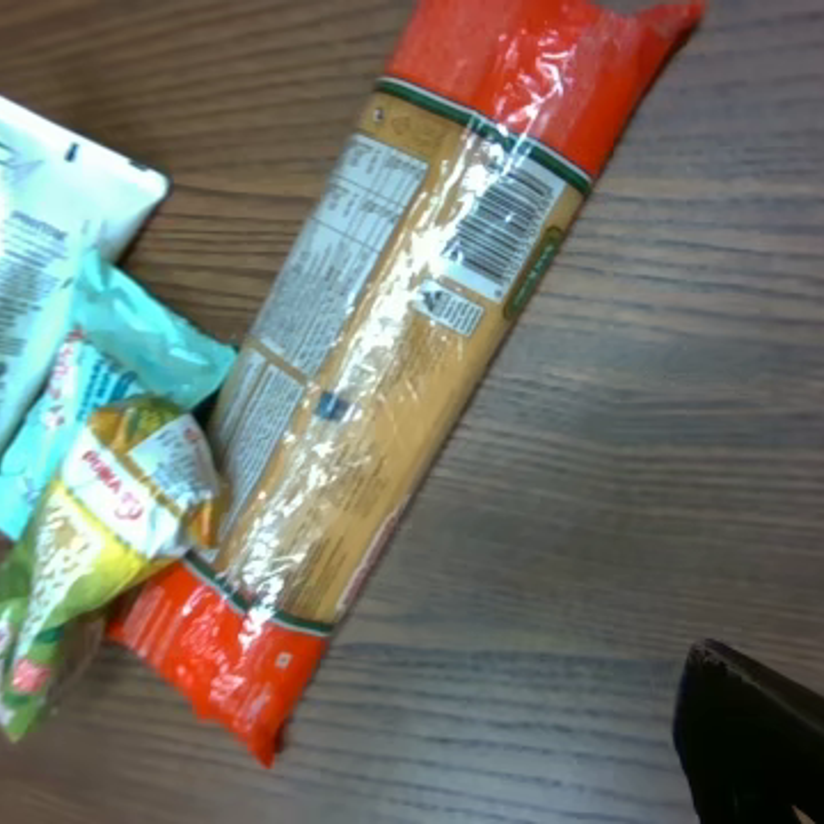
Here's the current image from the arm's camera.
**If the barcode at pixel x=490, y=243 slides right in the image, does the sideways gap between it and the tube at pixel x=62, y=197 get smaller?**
no

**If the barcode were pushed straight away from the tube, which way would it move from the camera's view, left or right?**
right

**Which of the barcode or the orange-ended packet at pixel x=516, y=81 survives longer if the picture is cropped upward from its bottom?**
the orange-ended packet

